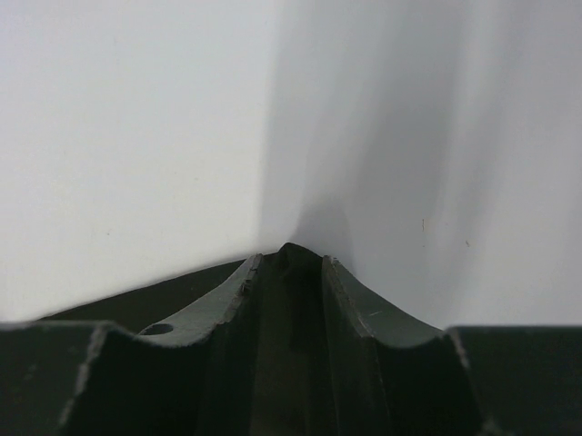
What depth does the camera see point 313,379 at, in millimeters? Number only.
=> 183
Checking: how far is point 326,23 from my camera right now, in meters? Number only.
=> 0.170
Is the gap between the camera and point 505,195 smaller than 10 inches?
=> Yes
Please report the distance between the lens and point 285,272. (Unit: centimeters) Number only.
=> 18.2
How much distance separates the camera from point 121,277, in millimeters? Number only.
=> 235
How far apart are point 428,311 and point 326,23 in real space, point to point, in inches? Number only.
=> 5.7
